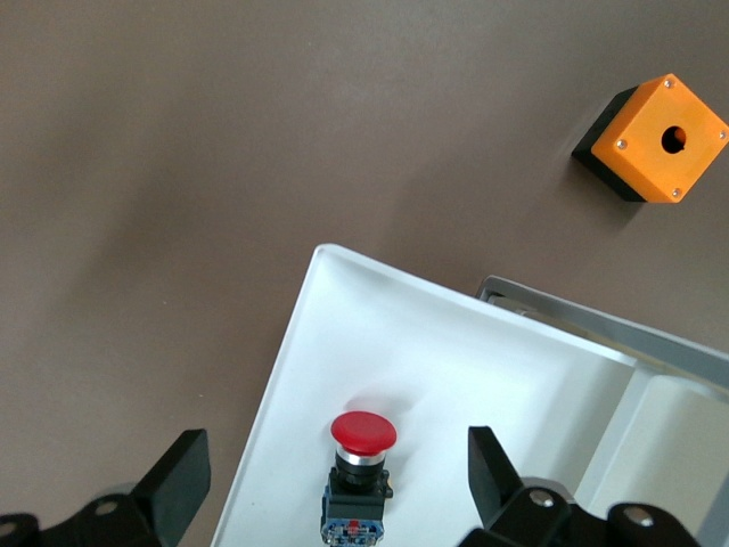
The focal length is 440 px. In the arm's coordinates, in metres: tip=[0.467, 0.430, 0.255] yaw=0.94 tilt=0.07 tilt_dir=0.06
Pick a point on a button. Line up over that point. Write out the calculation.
Button: at (360, 484)
Spot straight below the gripper: (339, 346)
Gap right in the image ≈ 0.010 m
Gap up in the image ≈ -0.073 m
Image right, in the arm's axes = (cos(yaw), sin(yaw)) = (cos(0.94), sin(0.94)) = (0.590, 0.808)
Image up, in the arm's axes = (-sin(yaw), cos(yaw)) = (-0.808, 0.590)
Move = gap right × image right + gap up × image up = 0.010 × (0.590, 0.808) + (-0.073) × (-0.808, 0.590) = (0.065, -0.035) m
Goal = tip + move = (0.467, 0.430) + (0.065, -0.035) = (0.532, 0.395) m
Distance to move = √(0.065² + (-0.035)²) = 0.074 m
Lined up to begin with (within 0.02 m)? 0.074 ≥ 0.02, so no
